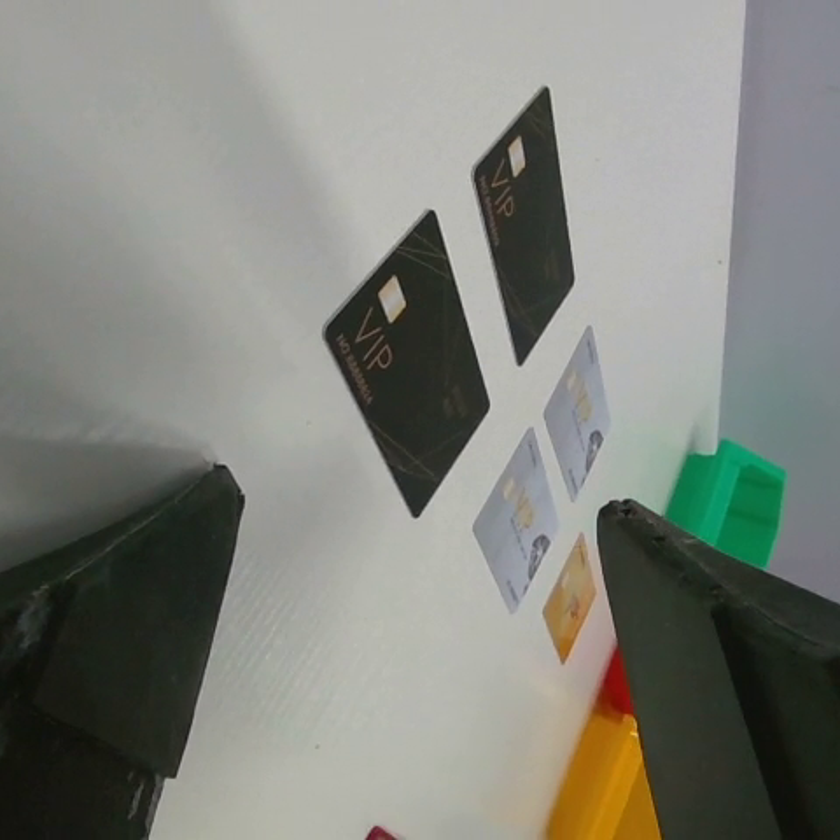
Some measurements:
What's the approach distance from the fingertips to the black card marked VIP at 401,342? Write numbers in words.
Six centimetres.
